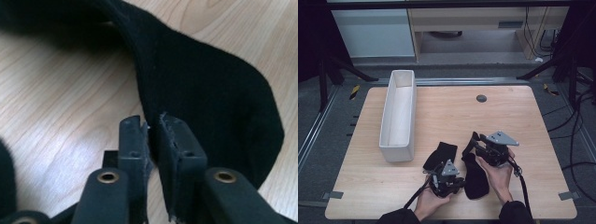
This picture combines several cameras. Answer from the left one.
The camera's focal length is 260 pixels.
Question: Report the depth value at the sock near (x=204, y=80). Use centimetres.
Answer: 13.7

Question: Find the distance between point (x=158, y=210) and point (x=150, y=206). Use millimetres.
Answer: 4

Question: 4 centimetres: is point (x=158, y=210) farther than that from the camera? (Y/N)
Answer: Y

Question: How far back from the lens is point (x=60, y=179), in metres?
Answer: 0.103

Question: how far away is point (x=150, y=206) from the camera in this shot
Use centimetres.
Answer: 10.4

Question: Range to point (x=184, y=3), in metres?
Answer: 0.181

